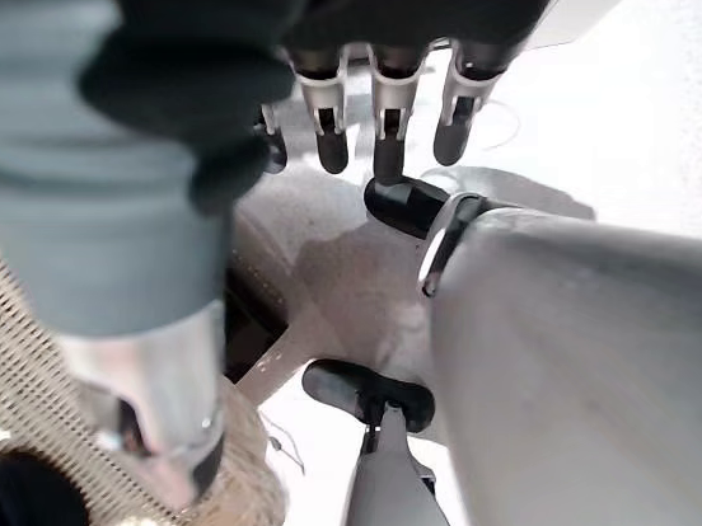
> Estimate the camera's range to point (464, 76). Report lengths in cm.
Approx. 13.6 centimetres.
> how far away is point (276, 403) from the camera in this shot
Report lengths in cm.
Approx. 60.5 centimetres.
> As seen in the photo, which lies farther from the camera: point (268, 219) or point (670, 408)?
Point (268, 219).
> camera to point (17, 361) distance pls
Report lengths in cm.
Approx. 27.6 centimetres.
